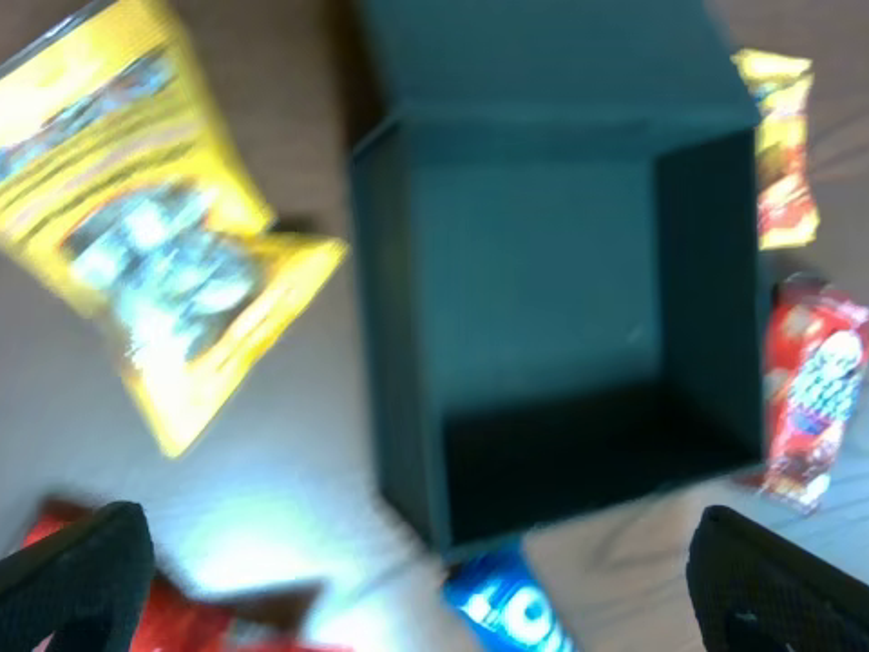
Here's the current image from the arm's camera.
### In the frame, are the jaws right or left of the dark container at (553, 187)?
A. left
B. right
A

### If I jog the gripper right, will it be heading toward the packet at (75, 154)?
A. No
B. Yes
A

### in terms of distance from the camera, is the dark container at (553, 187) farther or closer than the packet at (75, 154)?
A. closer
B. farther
B

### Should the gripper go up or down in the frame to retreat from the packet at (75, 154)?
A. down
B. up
A

